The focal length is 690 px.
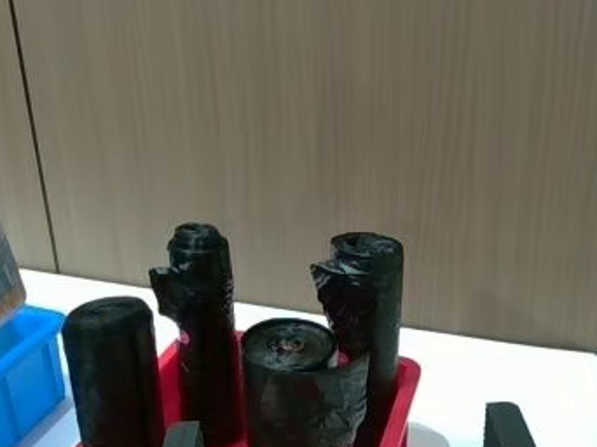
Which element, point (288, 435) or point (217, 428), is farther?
point (217, 428)

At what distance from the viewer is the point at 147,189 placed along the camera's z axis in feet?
2.289

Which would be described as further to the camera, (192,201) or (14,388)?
(192,201)

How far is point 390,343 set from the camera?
42.6cm

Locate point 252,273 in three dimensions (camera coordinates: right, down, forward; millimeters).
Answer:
(-45, 50, 690)

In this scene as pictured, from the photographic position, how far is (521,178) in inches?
22.02

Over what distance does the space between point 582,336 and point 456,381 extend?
12.3 centimetres

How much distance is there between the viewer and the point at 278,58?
0.597 metres

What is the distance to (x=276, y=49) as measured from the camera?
1.952 ft

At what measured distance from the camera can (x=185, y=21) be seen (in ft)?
2.021

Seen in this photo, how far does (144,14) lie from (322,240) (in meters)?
0.262

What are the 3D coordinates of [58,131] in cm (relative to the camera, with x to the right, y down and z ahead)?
(-24.4, -9.4, 70.9)

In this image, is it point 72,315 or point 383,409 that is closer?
point 72,315

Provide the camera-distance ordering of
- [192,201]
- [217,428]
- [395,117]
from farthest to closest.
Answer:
[192,201]
[395,117]
[217,428]

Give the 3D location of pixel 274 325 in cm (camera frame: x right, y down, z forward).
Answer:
(-1.1, 4.9, 33.2)

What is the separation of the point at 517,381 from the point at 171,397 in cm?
28.1

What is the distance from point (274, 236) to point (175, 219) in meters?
0.108

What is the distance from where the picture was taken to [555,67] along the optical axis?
1.700 feet

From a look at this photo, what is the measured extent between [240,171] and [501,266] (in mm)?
254

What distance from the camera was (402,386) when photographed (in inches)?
17.39

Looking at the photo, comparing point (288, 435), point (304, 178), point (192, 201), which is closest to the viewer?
point (288, 435)

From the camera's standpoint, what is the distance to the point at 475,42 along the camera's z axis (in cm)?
53.3

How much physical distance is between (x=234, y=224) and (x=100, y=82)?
0.617 feet
